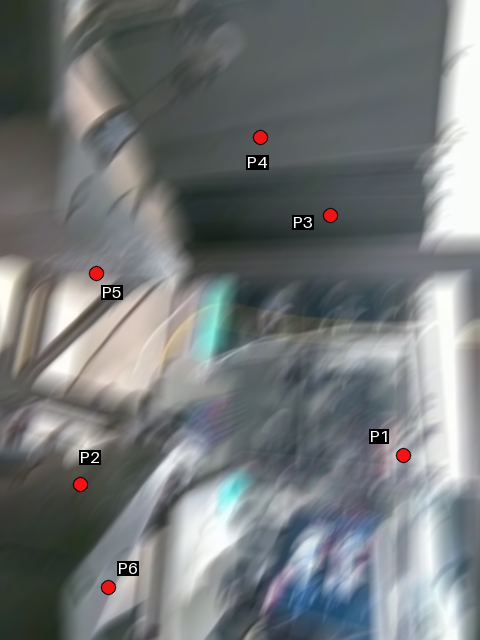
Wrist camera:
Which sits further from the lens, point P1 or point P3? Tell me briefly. Probably point P1.
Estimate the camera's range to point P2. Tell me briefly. Depth: 8.1 centimeters.
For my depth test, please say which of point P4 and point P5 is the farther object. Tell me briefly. Point P4, by depth.
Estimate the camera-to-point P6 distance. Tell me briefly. The depth is 6.7 centimeters.
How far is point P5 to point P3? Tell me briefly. Approximately 279.3 centimeters.
